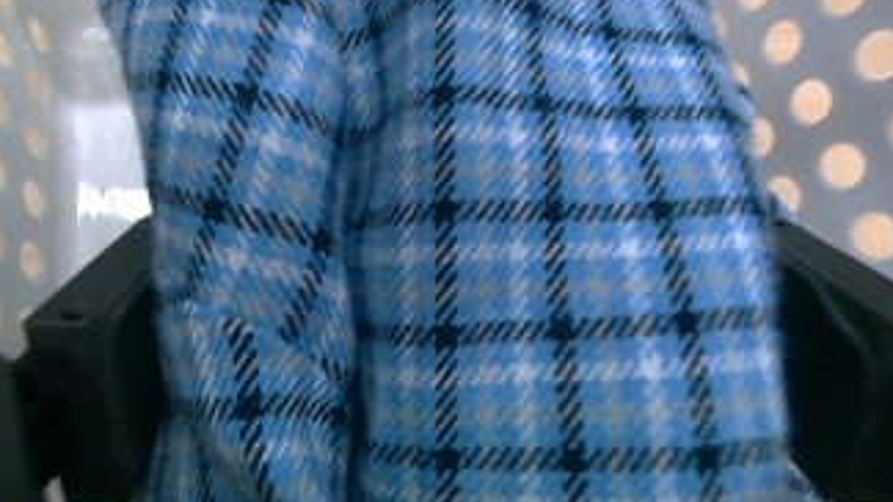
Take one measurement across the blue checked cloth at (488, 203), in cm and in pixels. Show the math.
Real size ≈ 6.0 cm
Endpoints: (152, 201), (761, 206)
Size in the image = √((761 − 152)² + (206 − 201)²) = 609 px
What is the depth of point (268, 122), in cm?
5.6
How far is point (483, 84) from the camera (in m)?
0.057
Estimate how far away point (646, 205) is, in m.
0.057
